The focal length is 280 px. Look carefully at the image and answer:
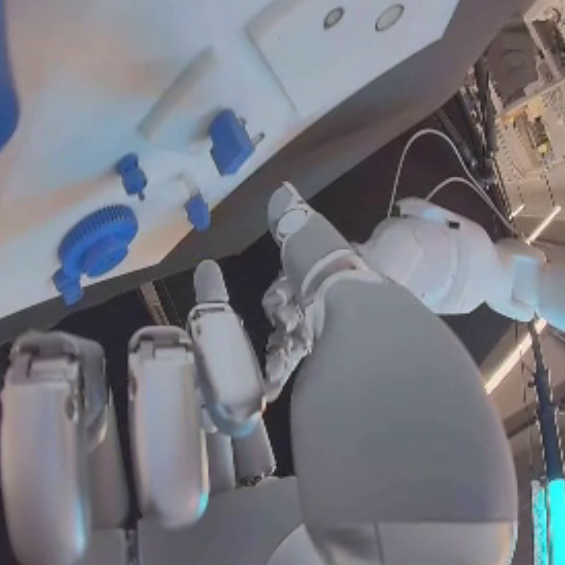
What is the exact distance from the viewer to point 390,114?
1.284 ft

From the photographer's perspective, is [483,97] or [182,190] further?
[483,97]

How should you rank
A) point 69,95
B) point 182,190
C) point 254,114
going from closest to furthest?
point 69,95 < point 254,114 < point 182,190

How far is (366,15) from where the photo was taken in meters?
0.132

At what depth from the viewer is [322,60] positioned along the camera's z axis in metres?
0.159

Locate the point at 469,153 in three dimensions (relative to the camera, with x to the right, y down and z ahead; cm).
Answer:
(47.5, -27.6, 59.9)

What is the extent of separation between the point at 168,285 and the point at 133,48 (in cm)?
94.0

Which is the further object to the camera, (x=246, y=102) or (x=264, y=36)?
(x=246, y=102)

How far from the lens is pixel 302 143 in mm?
295

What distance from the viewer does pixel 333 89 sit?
20.9 cm

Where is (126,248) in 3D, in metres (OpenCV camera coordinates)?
(-0.112, -0.022, 0.183)

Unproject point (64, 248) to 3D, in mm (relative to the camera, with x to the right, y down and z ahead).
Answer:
(-141, -21, 148)

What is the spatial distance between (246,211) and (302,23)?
31.3 cm

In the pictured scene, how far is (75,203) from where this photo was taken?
13.1cm

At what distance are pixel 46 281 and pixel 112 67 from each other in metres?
0.158

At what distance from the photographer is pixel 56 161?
0.097m

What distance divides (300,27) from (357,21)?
4.3 centimetres

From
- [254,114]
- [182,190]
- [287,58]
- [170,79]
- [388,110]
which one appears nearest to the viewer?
[170,79]

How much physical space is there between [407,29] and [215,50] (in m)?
0.151

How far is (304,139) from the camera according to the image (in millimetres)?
289

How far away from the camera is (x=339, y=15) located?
0.123m

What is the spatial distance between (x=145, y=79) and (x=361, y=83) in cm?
19.8

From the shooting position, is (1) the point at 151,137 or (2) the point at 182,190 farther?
(2) the point at 182,190
